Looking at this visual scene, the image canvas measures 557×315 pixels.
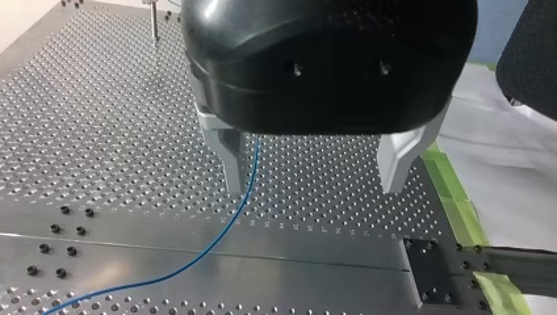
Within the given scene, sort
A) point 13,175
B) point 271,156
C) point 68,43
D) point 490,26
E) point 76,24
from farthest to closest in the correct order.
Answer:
point 490,26 > point 76,24 > point 68,43 > point 271,156 > point 13,175

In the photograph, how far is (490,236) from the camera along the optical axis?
1.936 feet

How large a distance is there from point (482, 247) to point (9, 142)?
0.698 meters

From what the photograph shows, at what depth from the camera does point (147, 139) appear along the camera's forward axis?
0.632 metres

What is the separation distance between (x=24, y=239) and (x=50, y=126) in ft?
0.726

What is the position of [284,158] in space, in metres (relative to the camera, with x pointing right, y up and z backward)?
(0.002, 0.019, -0.651)

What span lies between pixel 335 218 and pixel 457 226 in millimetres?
187

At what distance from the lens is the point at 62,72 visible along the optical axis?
73.5 centimetres

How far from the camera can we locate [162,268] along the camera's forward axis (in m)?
0.467

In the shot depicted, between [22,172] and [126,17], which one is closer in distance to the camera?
[22,172]

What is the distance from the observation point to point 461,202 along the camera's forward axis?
0.637 m

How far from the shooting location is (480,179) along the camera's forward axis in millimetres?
694

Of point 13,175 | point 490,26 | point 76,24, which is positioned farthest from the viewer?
point 490,26

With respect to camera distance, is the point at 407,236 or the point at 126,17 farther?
the point at 126,17

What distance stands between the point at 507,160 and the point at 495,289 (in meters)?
0.335

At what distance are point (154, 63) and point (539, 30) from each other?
33.29 inches

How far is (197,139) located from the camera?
652 mm

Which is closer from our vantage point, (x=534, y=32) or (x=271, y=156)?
(x=271, y=156)

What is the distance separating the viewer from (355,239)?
1.787ft

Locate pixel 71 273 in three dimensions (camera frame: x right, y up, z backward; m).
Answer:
(-0.235, -0.115, -0.445)

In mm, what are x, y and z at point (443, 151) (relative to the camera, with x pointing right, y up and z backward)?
(296, 34, -740)

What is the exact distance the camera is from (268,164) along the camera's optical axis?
63.4 cm

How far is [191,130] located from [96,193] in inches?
7.49
